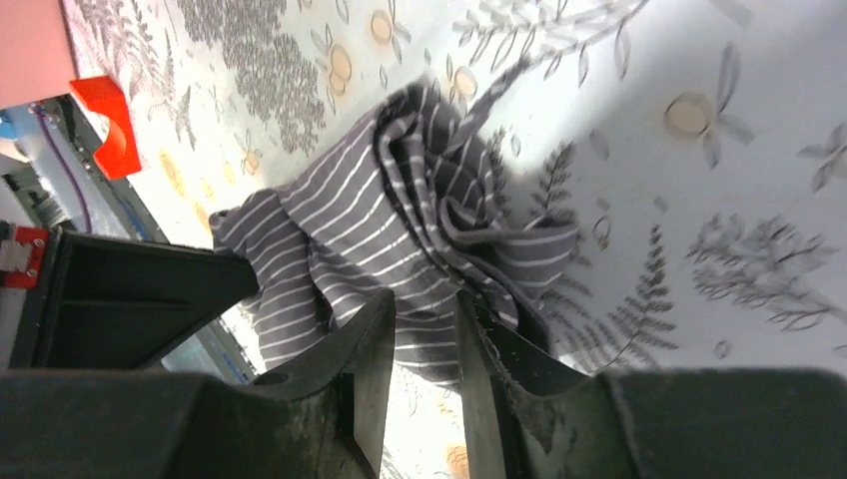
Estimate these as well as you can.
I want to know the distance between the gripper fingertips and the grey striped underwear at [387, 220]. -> It's 3.1cm.
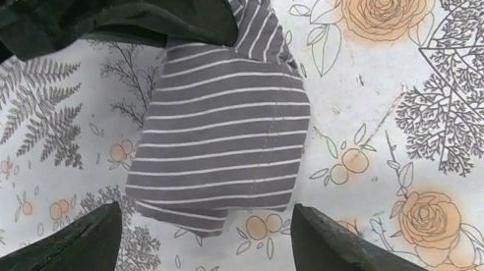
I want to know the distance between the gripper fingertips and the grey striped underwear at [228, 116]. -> It's 6.0cm.
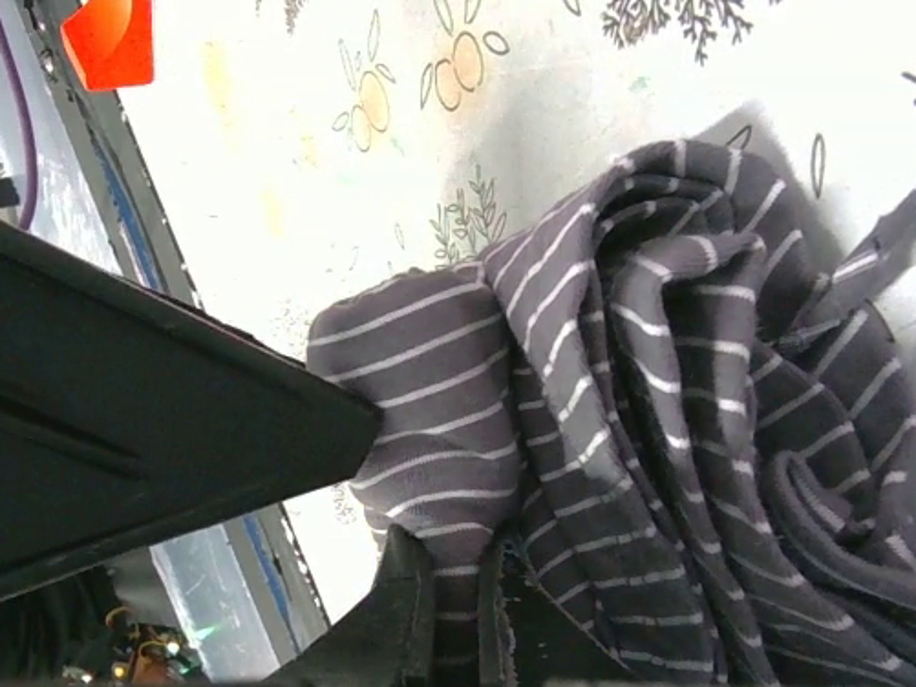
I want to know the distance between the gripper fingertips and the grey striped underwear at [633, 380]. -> It's 6.2cm.
